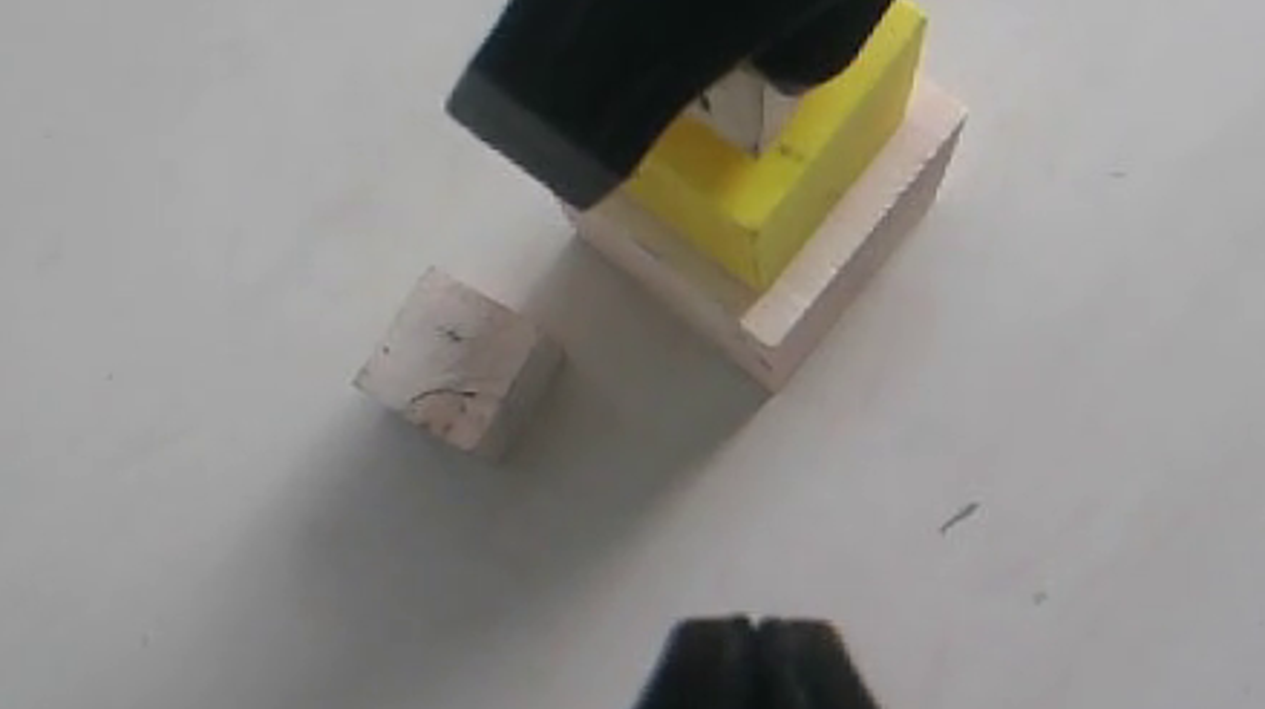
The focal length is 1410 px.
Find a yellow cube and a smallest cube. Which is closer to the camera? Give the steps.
Yellow cube: pixel (741, 208), depth ≈ 28.8 cm
Smallest cube: pixel (459, 367), depth ≈ 38.8 cm
Compare the depths: 28.8 < 38.8
Answer: yellow cube
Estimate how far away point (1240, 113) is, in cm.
43.4
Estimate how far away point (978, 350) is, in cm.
42.4
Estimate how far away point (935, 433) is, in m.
0.42
